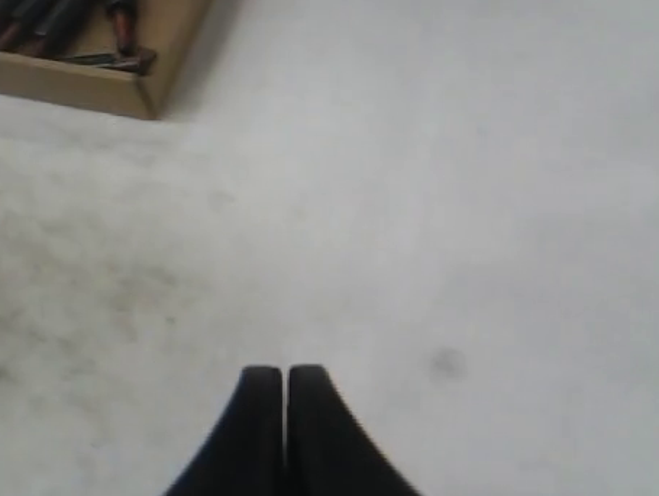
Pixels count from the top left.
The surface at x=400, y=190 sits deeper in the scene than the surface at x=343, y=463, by 29 centimeters.
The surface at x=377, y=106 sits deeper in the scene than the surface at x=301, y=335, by 6 centimeters.
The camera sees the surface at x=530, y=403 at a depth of 33 centimeters.
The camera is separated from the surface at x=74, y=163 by 39 centimeters.
